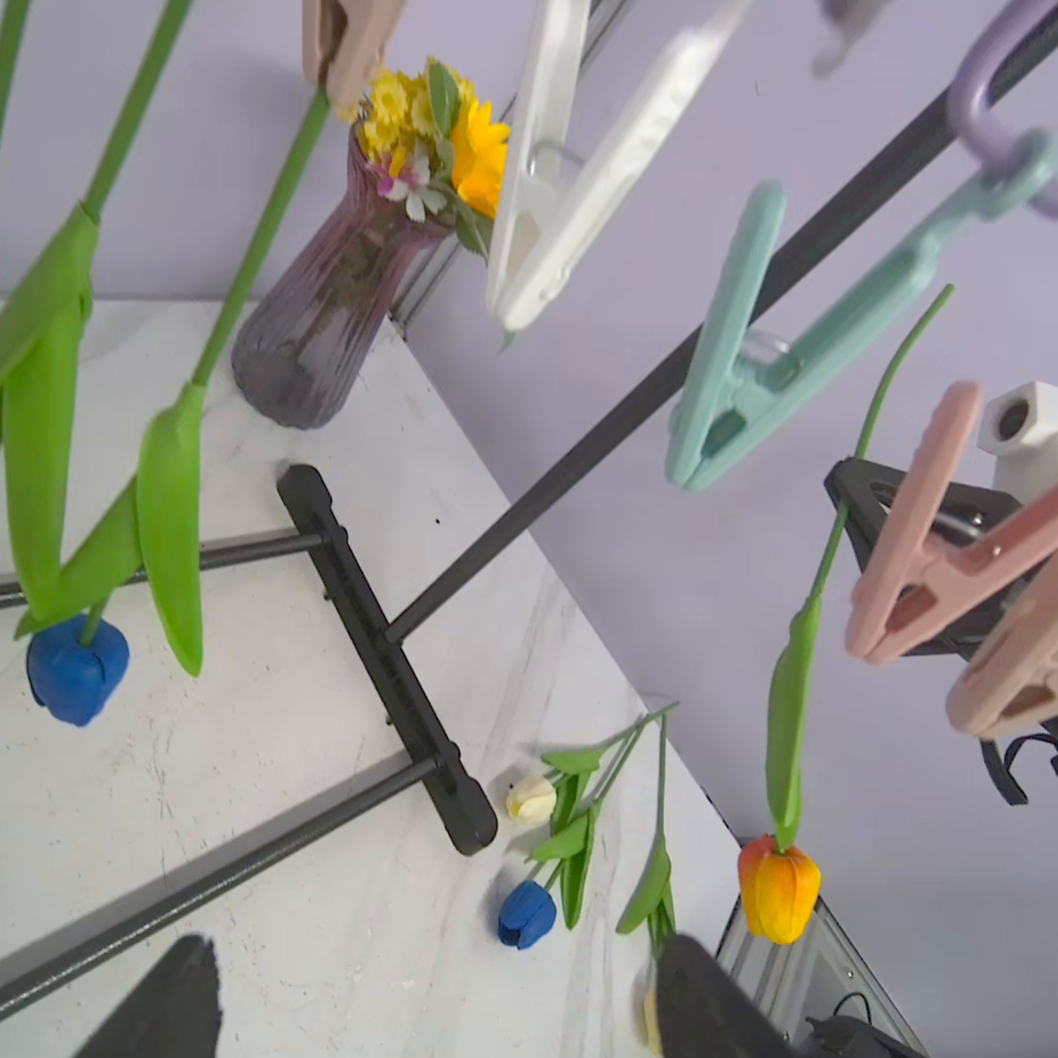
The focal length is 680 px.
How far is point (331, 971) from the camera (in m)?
0.400
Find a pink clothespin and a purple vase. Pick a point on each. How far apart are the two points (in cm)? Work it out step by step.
Pink clothespin: at (350, 60), depth ≈ 14.3 cm
Purple vase: at (303, 343), depth ≈ 54.9 cm
Gap across the image ≈ 12.6 cm
Depth gap = 54.9 - 14.3 = 40.6 cm
Distance = sqrt(gap across the image^2 + depth gap^2) = sqrt(12.6^2 + 40.6^2) = 42.5 cm
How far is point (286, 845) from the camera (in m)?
0.401
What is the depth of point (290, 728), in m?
0.460
